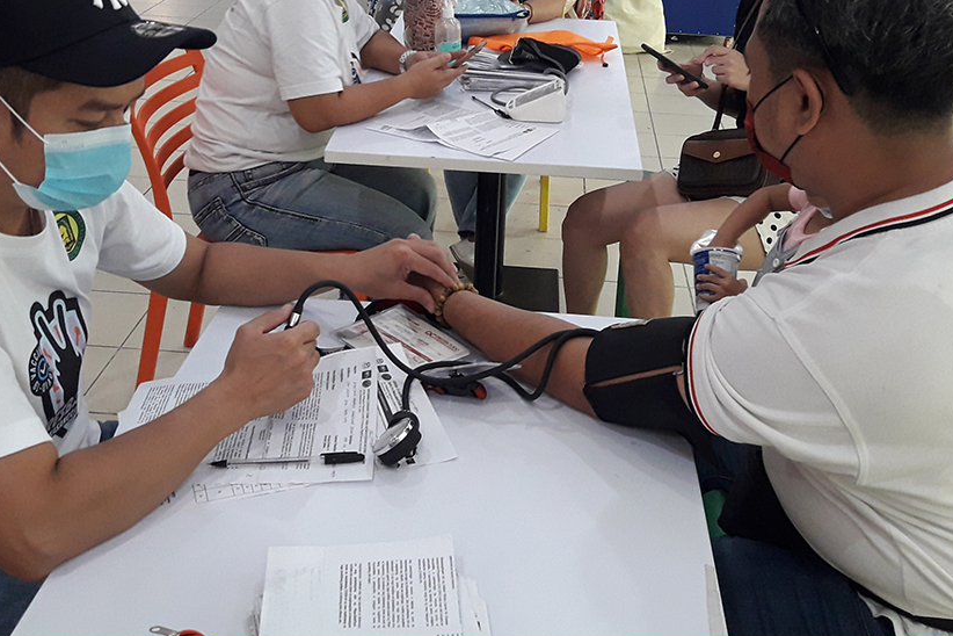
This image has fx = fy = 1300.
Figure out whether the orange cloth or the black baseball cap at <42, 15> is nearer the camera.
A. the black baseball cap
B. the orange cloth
A
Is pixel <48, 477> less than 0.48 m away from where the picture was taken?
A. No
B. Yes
A
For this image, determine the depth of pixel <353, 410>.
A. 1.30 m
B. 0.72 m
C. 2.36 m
A
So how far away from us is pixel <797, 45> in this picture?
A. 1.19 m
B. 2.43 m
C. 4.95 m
A
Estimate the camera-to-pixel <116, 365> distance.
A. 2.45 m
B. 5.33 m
A
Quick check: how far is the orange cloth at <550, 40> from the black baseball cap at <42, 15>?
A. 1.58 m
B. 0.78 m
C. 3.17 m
A
